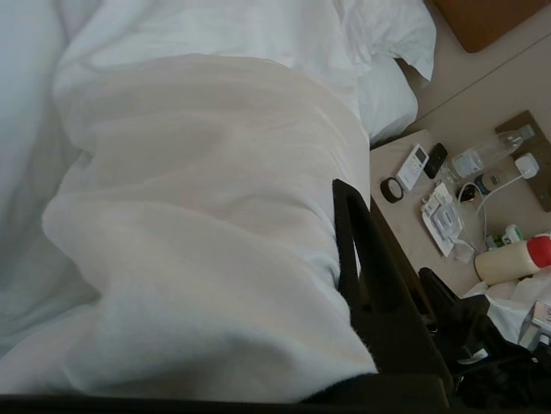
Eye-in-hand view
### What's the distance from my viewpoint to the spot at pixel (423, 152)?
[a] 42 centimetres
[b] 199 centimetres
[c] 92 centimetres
[c] 92 centimetres

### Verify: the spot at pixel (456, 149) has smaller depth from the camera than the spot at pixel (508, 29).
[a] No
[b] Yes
[a] No

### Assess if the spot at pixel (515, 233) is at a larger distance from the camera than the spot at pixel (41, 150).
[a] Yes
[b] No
[a] Yes

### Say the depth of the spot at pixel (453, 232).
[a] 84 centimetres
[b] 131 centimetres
[a] 84 centimetres

